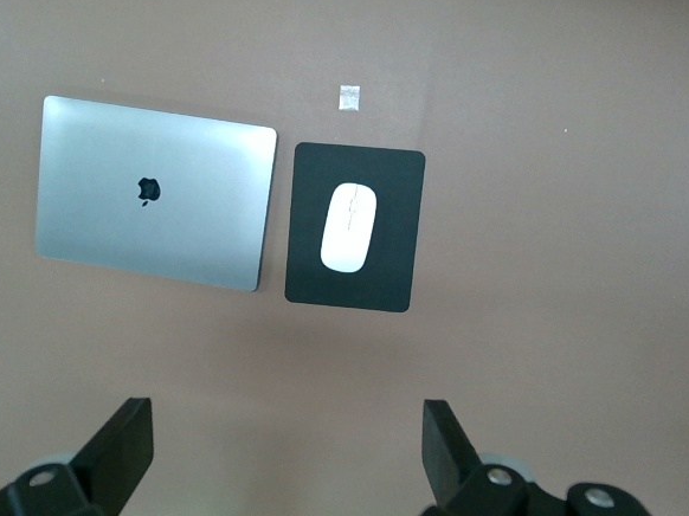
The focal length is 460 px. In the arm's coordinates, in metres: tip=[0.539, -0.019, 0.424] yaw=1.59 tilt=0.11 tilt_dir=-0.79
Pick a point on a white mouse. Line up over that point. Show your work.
White mouse: at (346, 237)
Where the gripper would land: (336, 230)
Error right in the picture ≈ 0.012 m
Error up in the picture ≈ -0.009 m
Picture right, in the arm's axes = (cos(yaw), sin(yaw)) = (cos(1.59), sin(1.59)) = (-0.019, 1.000)
Picture up, in the arm's axes = (-sin(yaw), cos(yaw)) = (-1.000, -0.019)
Move = error right · picture right + error up · picture up = 0.012 · (-0.019, 1.000) + (-0.009) · (-1.000, -0.019) = (0.009, 0.012) m
Goal = tip + move = (0.539, -0.019) + (0.009, 0.012) = (0.548, -0.007) m
Distance to move = √(0.009² + 0.012²) = 0.015 m
Lined up before the move (within 0.02 m)? 0.015 < 0.02, so yes
